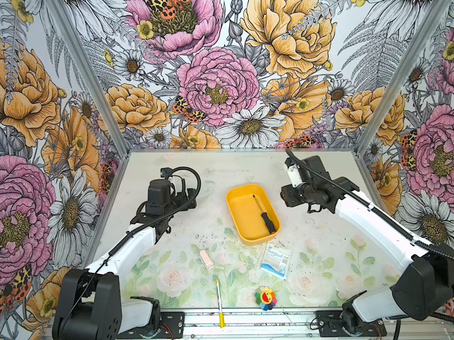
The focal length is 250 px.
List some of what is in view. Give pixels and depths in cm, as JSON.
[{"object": "white blue packet", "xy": [276, 260], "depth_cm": 87.8}, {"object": "yellow white pen", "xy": [222, 318], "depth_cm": 76.7}, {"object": "rainbow flower toy", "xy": [265, 296], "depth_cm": 79.5}, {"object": "pink eraser", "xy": [206, 260], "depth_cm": 85.7}]
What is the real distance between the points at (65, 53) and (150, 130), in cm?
43.7
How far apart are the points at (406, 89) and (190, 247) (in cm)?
102.0
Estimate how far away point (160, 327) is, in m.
0.74
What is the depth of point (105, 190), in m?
1.11
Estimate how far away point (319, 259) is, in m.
0.89
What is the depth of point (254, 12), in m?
0.82
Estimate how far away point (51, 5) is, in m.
0.76
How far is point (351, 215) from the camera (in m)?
0.55
